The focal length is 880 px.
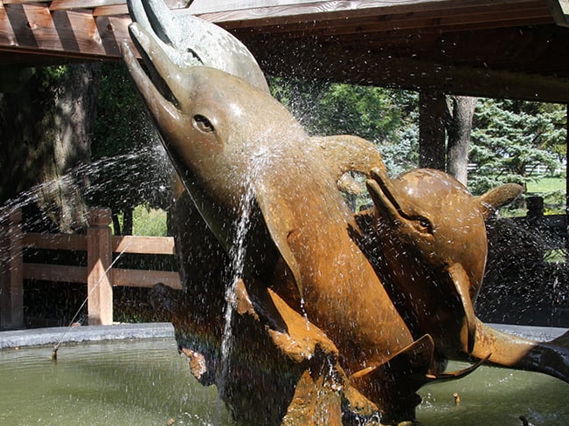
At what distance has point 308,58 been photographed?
34.3 ft

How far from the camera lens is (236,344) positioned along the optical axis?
451 cm

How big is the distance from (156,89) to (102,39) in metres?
4.31

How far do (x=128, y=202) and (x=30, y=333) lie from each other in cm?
1085

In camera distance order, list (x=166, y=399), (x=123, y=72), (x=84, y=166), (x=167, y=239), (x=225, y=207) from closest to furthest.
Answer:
1. (x=225, y=207)
2. (x=166, y=399)
3. (x=167, y=239)
4. (x=84, y=166)
5. (x=123, y=72)

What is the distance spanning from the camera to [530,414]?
521 centimetres

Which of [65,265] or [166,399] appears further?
[65,265]

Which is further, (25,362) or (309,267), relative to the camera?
(25,362)

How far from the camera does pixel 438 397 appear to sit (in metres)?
5.72

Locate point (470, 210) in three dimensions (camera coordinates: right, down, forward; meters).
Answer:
(0.91, -0.01, 4.28)

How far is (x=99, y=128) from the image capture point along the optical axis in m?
19.4

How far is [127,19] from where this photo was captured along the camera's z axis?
8.14 metres

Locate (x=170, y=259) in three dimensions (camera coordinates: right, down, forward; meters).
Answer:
(-1.45, 0.60, 11.20)

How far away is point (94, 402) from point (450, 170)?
14946mm

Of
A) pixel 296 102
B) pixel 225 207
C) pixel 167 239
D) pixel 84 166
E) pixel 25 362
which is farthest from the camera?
pixel 296 102

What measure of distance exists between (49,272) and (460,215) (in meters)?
7.34

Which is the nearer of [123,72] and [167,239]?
[167,239]

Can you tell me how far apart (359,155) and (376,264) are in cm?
58

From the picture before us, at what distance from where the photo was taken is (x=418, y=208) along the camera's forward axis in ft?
13.9

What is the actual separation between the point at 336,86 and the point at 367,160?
2073 centimetres

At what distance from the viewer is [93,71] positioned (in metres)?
12.9

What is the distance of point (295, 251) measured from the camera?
4.22 meters

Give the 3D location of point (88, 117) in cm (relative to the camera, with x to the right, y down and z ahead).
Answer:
(-279, -136, 1254)
